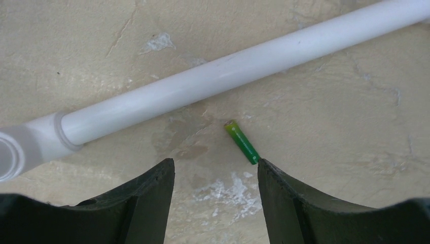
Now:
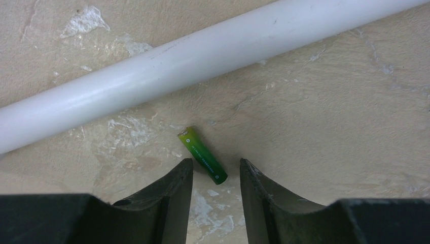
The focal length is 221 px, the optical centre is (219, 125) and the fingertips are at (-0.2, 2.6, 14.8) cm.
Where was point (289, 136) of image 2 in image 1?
[304, 126]
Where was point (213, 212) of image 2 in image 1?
[247, 192]
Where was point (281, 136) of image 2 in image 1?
[298, 126]
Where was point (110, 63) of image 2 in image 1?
[174, 72]
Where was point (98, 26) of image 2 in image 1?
[167, 46]
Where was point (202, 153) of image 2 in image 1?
[243, 139]
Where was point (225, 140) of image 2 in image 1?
[258, 130]
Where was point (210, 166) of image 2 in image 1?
[249, 149]
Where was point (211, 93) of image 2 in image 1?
[248, 94]
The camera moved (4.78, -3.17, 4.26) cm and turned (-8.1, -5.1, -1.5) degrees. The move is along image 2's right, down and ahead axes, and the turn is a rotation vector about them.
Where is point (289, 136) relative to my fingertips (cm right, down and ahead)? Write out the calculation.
In image 1: (304, 126)
Lens distortion: small
Without the rotation = (304, 126) rotated by (8.1, 5.1, 1.5) degrees = (329, 97)
Parallax in x = 329 - 289 = 40 px
Pixels from centre = 329 - 219 = 110 px
Depth = (focal length · move right - pixels from centre · move ahead) / parallax = (221 · 4.78 - 110 · 4.26) / 40 = (1056.38 - 468.6) / 40 = 587.78 / 40 = 14.7 cm
Right of the camera = (x - centre x) · depth / focal length = (289 - 219) · 14.7 / 221 = 4.7 cm
Down from the camera = (y - centre y) · depth / focal length = (136 - 125) · 14.7 / 221 = 0.7 cm
From the fingertips = (right, down, depth) - fingertips = (4.7, 0.7, 14.7) - (-0.2, 2.6, 14.8) = (4.9, -1.9, -0.1) cm
Between the fingers? maybe
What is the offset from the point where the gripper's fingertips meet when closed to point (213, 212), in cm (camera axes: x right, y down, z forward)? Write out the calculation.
In image 1: (247, 192)
Lens distortion: small
Without the rotation = (247, 192) rotated by (8.1, 5.1, 1.5) degrees = (265, 161)
Parallax in x = 265 - 213 = 52 px
Pixels from centre = 265 - 219 = 46 px
Depth = (focal length · move right - pixels from centre · move ahead) / parallax = (221 · 4.78 - 46 · 4.26) / 52 = (1056.38 - 195.96) / 52 = 860.42 / 52 = 16.5 cm
Right of the camera = (x - centre x) · depth / focal length = (213 - 219) · 16.5 / 221 = -0.4 cm
Down from the camera = (y - centre y) · depth / focal length = (212 - 125) · 16.5 / 221 = 6.5 cm
From the fingertips = (right, down, depth) - fingertips = (-0.4, 6.5, 16.5) - (-0.2, 2.6, 14.8) = (-0.2, 3.9, 1.7) cm
Between the fingers? no
